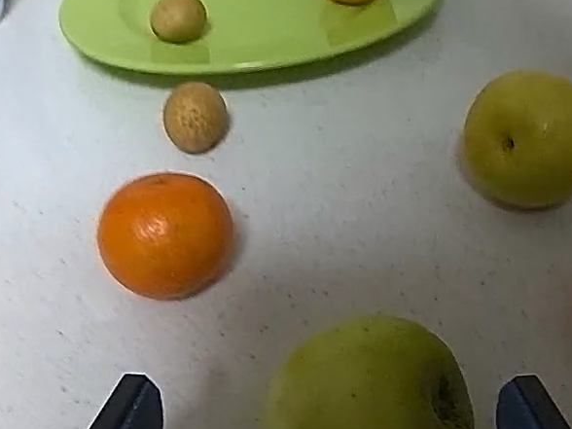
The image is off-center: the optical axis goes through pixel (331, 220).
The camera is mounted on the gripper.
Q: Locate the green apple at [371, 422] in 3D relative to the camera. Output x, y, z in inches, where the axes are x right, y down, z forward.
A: (0.3, 1.5, 4.5)
